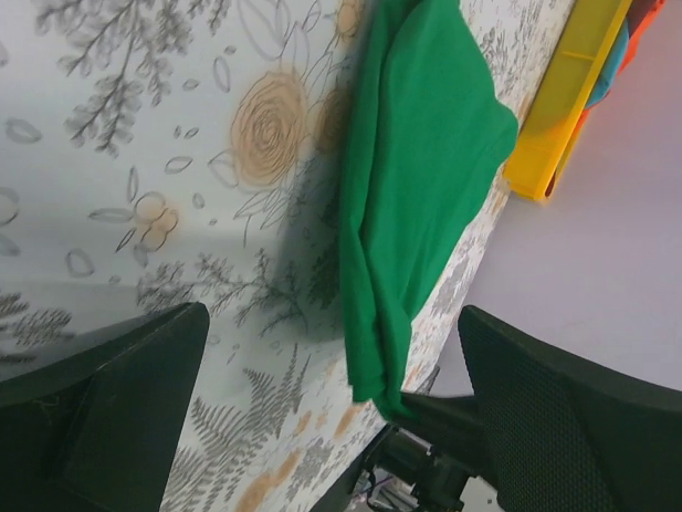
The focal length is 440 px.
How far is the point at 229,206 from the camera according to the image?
0.14 meters

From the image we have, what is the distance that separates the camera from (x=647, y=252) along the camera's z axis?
74.0cm

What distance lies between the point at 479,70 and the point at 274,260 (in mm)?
158

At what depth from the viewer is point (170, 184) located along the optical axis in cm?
11.9

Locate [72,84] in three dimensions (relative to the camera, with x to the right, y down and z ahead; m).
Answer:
(-0.055, -0.035, 0.087)

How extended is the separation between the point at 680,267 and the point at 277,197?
2.656 ft

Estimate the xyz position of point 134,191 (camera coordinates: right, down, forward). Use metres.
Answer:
(-0.053, -0.016, 0.110)

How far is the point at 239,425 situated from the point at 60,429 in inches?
6.11

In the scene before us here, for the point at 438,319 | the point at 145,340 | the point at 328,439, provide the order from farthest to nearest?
the point at 438,319 → the point at 328,439 → the point at 145,340

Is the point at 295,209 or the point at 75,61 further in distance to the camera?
the point at 295,209

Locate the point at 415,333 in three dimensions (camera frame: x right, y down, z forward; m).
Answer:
(0.091, 0.095, 0.532)

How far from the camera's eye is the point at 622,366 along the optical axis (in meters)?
0.77

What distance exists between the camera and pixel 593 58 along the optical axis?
0.55 metres

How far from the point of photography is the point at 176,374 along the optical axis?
0.402 ft

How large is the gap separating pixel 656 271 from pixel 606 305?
0.10m

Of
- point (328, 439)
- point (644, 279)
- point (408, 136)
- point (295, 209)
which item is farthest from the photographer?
point (644, 279)

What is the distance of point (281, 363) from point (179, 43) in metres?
0.17

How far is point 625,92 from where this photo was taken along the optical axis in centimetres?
73.7

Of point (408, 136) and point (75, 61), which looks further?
point (408, 136)

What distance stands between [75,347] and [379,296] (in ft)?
0.37

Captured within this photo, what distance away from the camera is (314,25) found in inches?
5.68

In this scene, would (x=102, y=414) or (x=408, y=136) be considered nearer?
(x=102, y=414)

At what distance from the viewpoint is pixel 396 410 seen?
7.68 inches
